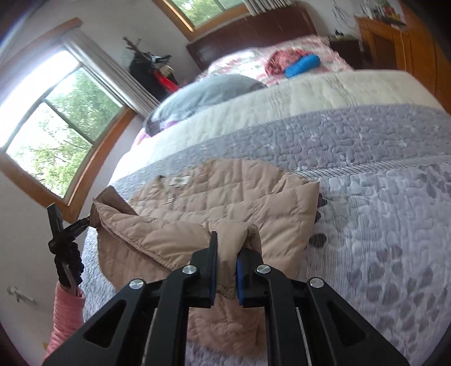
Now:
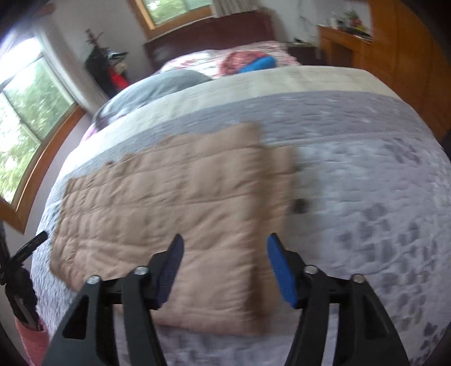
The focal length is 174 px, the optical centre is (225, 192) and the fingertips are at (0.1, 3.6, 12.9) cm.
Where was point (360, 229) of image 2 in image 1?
[370, 269]
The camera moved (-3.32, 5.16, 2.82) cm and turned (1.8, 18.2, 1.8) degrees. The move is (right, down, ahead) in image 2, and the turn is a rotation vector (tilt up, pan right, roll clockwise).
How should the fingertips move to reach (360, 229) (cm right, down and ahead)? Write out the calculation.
In image 1: (370, 269)
Lens distortion: too large to triangulate
Estimated depth ≈ 16.0 cm
Right of the camera ≈ 16.3 cm
Down from the camera ≈ 4.5 cm
From the fingertips = (right, down, depth) - fingertips = (16.3, 4.5, 16.0) - (0.1, 3.6, 12.9) = (16.2, 0.9, 3.1) cm
If I closed now, would that point be between the fingertips? no
